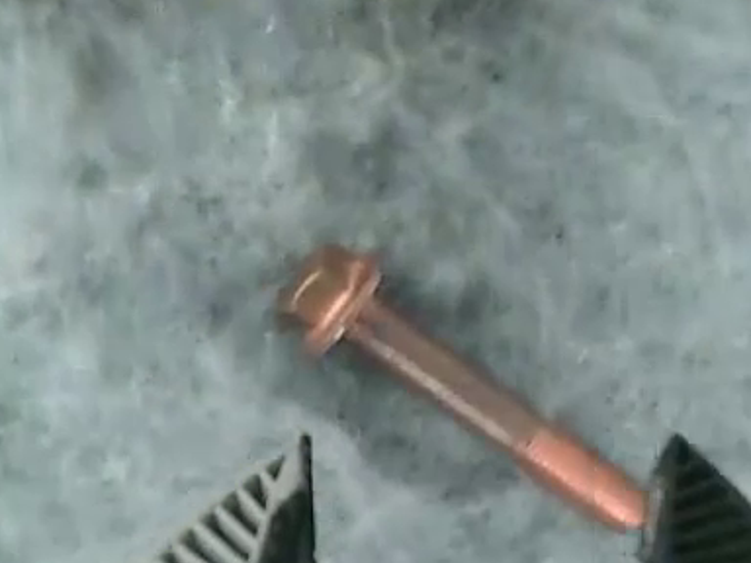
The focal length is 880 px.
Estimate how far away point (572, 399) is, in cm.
14.2
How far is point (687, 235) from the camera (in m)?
0.140
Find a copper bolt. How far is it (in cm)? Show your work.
Position in the image: (444, 386)
Edge pixels: (301, 268), (597, 521)
Apparent span = sqrt((597 - 301)^2 + (521 - 268)^2) = 389 px
Actual span: about 6.2 cm
Depth = focal length * actual span / apparent span = 880 * 6.2 / 389 = 14.0 cm
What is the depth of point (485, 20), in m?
0.133
